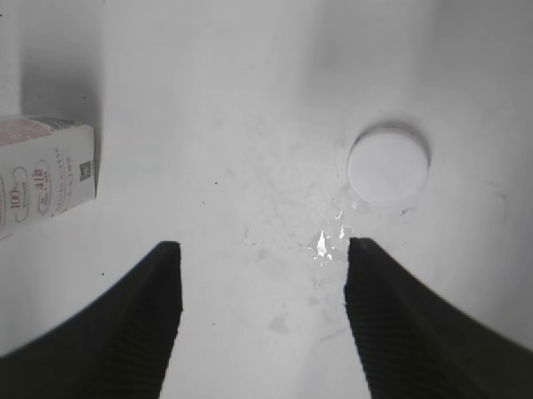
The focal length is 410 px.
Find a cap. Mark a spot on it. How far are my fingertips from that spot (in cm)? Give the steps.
Where the fingertips would meet: at (264, 269), depth: about 12.1 cm
Cap: at (387, 165), depth: about 20.9 cm
Ahead = object depth - fingertip depth = 20.9 - 12.1 = 8.8 cm
Right of the fingertips: about 6.2 cm
Down from the fingertips: about -3.5 cm
Straight-line distance = sqrt(ahead^2 + right^2 + down^2) = sqrt(8.8^2 + 6.2^2 + (-3.5)^2) = 11.3 cm
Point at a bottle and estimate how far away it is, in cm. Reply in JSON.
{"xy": [42, 171], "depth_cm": 22.0}
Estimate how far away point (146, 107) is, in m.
0.244
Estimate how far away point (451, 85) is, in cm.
19.2
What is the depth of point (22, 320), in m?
0.341
